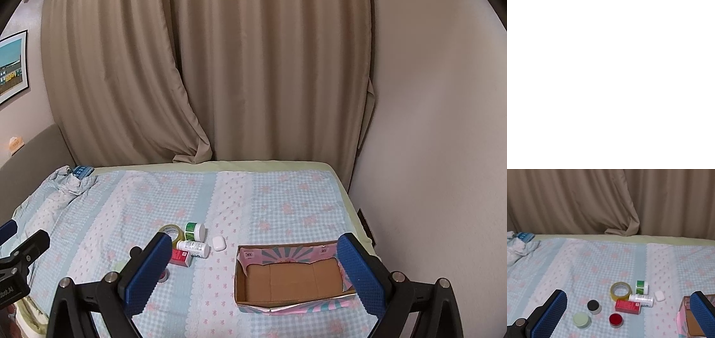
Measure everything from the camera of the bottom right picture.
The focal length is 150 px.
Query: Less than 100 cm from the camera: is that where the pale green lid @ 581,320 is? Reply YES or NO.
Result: YES
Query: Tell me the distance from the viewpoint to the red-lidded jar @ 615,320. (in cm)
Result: 54.0 cm
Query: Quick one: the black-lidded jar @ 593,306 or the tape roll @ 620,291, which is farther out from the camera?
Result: The tape roll
